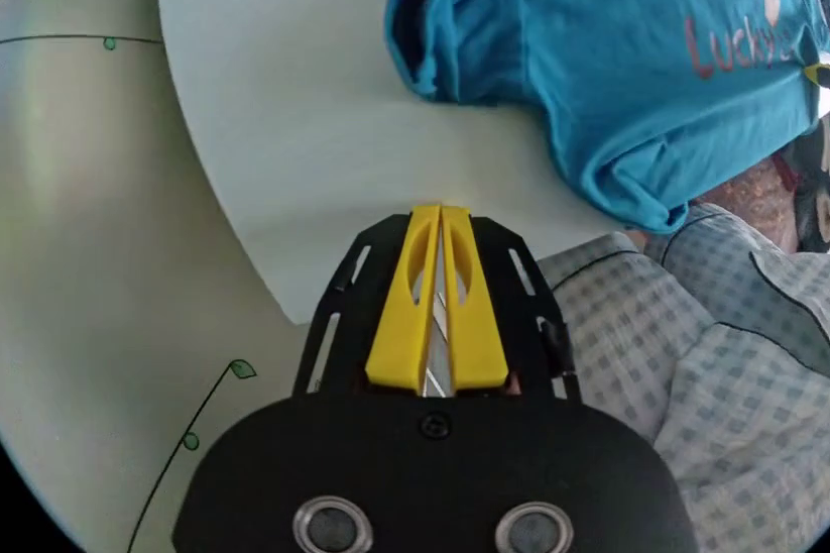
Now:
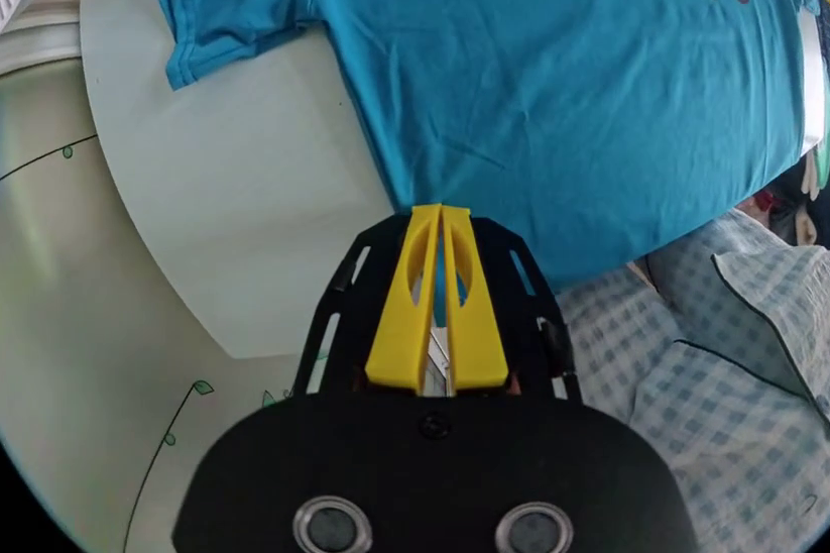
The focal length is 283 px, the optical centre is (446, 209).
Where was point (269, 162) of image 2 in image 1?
[400, 133]
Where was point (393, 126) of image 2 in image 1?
[567, 121]
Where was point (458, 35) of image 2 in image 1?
[631, 49]
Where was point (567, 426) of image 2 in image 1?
on the gripper
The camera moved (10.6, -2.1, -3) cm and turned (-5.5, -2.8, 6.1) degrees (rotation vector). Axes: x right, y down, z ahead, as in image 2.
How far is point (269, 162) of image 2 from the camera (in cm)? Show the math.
In image 1: (400, 133)
Lens distortion: too large to triangulate
Depth by eye ≈ 18.4 cm
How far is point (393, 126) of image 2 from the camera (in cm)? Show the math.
In image 1: (567, 121)
Lens distortion: too large to triangulate
Depth by eye ≈ 17.6 cm
